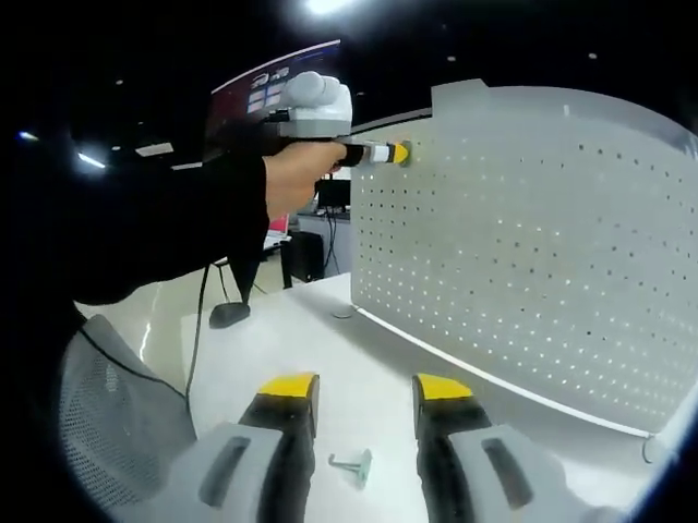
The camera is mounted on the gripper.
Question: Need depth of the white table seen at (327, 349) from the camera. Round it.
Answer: Approximately 38 cm.

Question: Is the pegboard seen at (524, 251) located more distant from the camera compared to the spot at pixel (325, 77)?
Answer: yes

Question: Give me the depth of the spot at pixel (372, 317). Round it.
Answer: Its depth is about 48 cm.

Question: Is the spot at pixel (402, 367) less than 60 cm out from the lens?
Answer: yes

